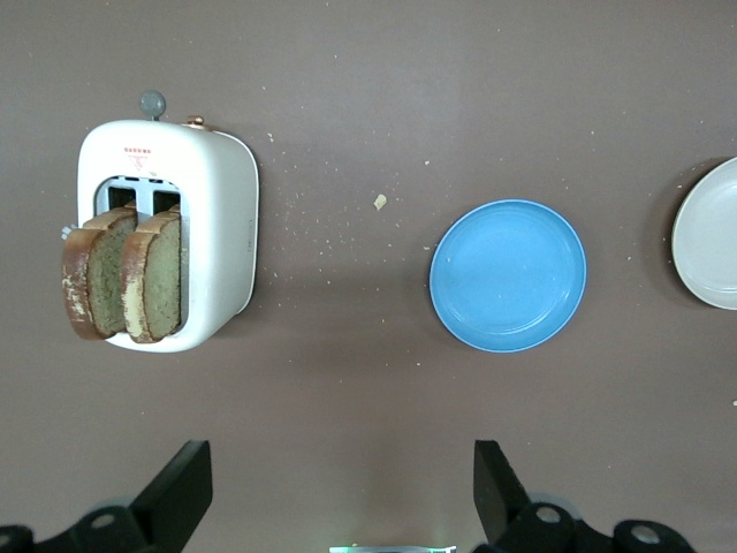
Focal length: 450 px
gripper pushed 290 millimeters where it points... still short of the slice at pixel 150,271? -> no
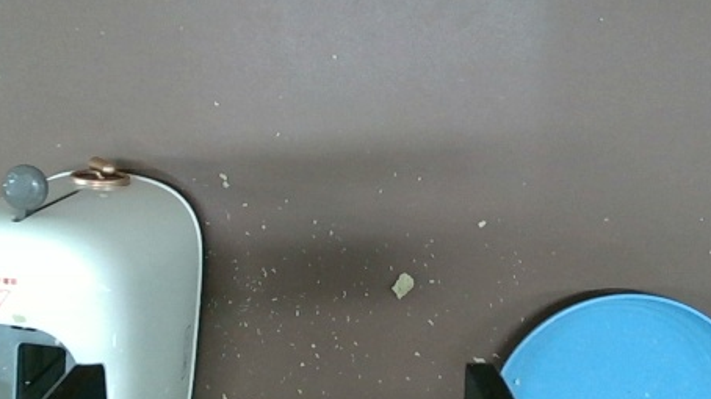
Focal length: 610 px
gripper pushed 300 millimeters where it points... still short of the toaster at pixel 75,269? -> no
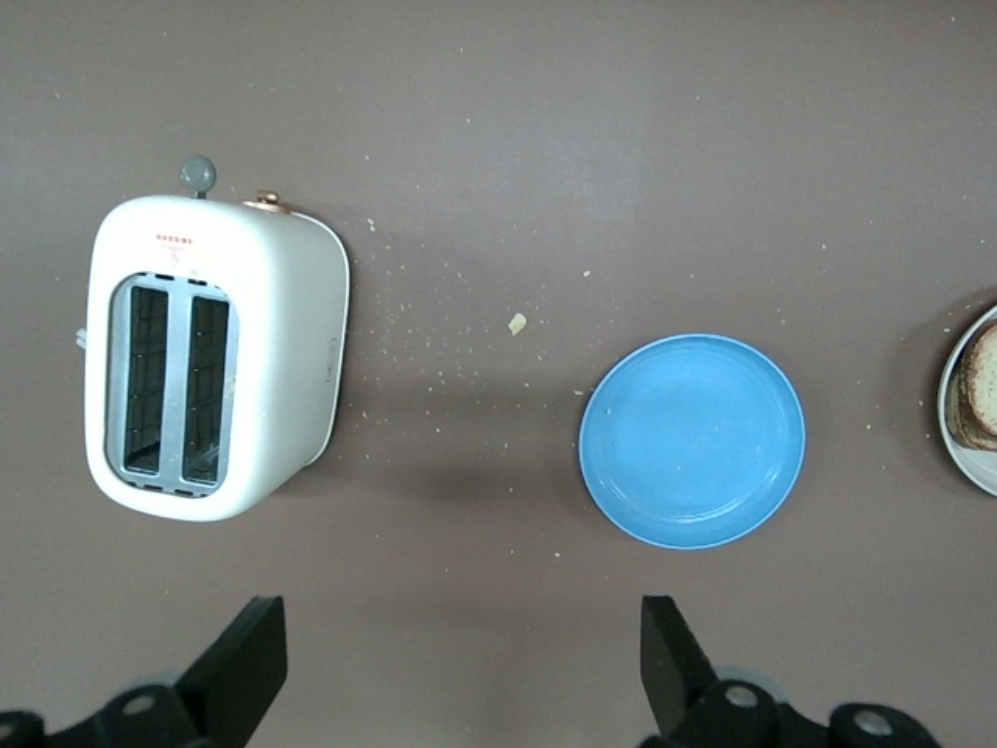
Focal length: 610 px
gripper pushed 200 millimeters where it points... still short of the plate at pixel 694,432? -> yes
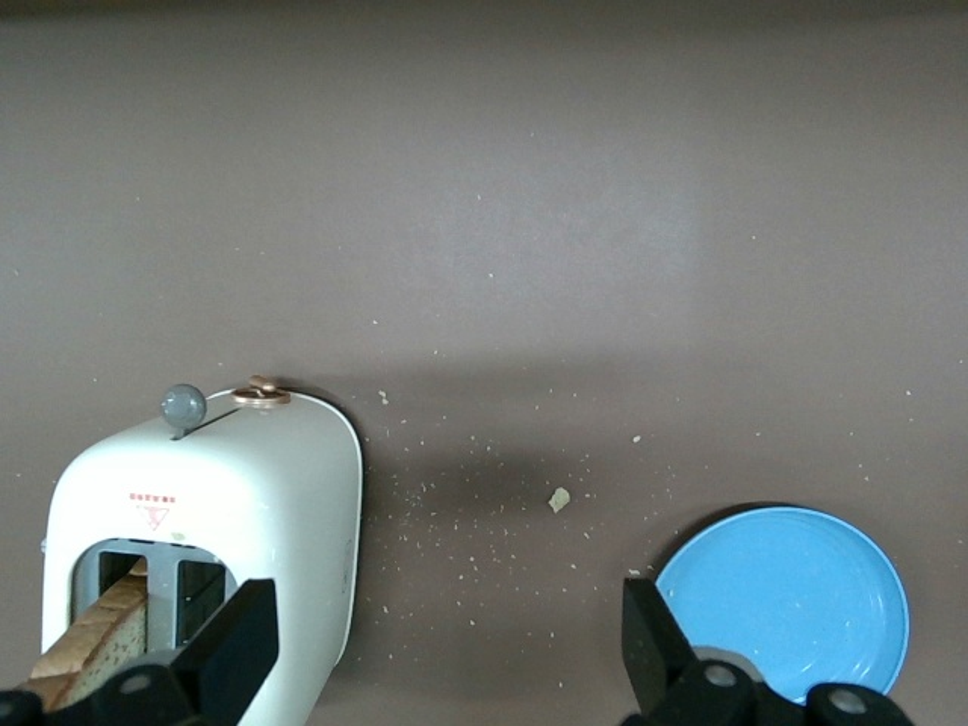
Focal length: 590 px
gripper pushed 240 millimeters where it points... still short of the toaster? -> no
